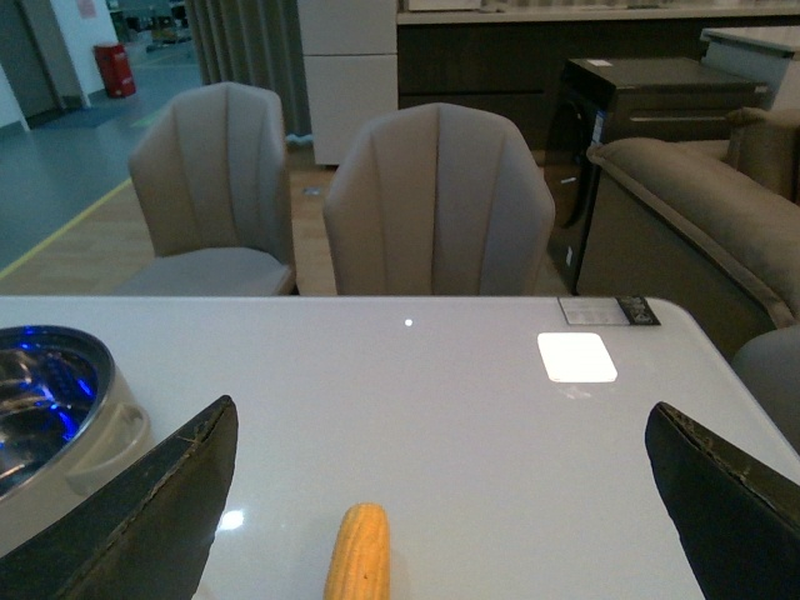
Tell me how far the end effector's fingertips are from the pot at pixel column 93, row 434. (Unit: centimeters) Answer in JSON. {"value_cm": 37.5}
